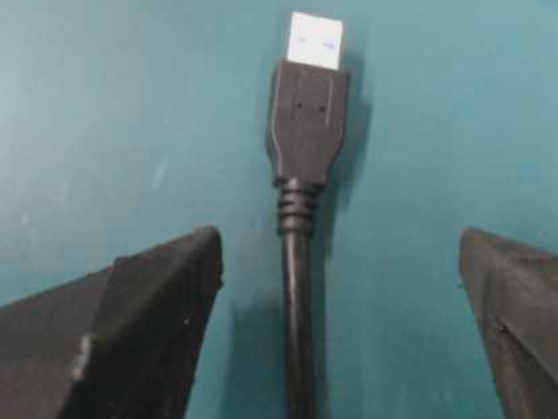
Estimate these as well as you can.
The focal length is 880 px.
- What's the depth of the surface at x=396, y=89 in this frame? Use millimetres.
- approximately 188 millimetres
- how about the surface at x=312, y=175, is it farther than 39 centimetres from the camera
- no
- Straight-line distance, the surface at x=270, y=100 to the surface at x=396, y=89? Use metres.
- approximately 0.034 metres
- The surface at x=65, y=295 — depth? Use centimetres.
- approximately 10.5 centimetres
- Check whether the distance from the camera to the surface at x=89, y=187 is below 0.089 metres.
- no
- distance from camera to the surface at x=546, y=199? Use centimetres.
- approximately 17.6 centimetres
